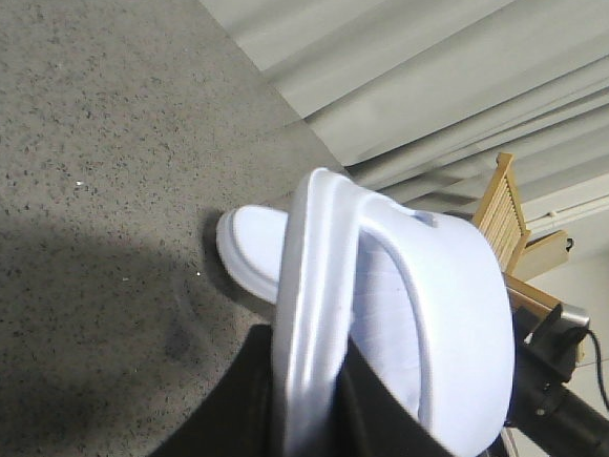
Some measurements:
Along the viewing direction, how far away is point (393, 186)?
I'd say 1144 mm.
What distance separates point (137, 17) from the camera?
Estimated at 436 mm.
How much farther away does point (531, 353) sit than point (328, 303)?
It's 361 mm deeper.
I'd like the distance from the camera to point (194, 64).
Looks like 509 mm.
